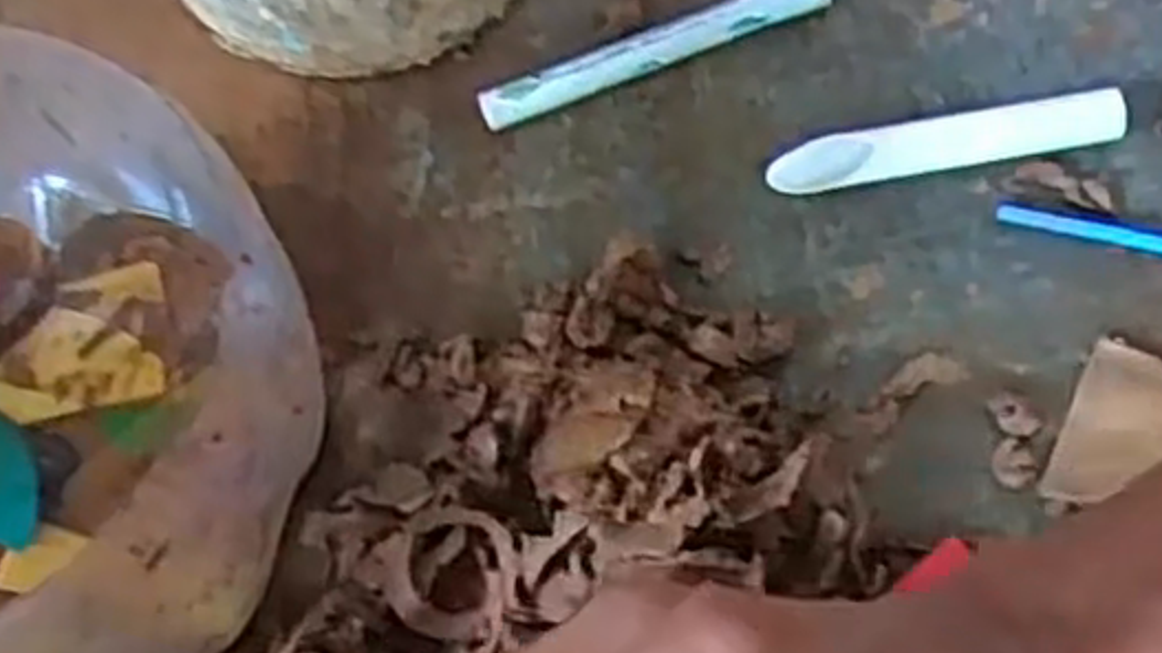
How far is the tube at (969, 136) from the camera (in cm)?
60.6
